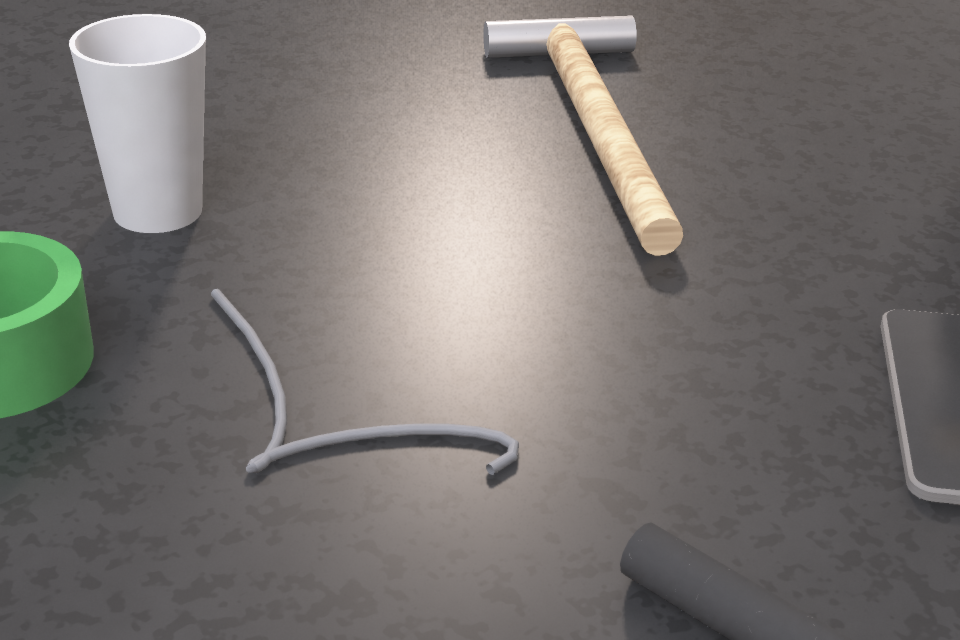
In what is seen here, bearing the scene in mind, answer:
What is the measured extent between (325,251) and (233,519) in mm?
232

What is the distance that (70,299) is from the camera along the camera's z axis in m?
0.69

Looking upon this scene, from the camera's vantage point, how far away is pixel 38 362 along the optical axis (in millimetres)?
688

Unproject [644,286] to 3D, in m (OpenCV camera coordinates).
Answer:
(0.092, -0.019, 0.803)

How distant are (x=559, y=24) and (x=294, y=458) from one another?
1.631ft

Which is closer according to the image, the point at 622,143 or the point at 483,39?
the point at 622,143

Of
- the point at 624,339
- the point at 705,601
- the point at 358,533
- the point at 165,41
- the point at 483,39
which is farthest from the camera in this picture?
the point at 483,39

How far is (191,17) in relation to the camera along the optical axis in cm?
111.8

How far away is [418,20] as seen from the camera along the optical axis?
1.12 meters

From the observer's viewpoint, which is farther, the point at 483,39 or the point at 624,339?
the point at 483,39

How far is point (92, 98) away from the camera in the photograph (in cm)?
79.3

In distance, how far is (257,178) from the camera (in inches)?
35.43

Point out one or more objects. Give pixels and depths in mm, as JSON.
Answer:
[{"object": "cup", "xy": [146, 115], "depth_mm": 791}]

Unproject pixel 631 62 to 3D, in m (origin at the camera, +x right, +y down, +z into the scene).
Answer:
(0.112, -0.190, 1.063)

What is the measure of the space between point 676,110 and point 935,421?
370mm

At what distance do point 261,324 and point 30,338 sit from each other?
0.420 ft

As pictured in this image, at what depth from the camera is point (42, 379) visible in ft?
2.27

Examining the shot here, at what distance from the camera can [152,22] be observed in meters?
0.83
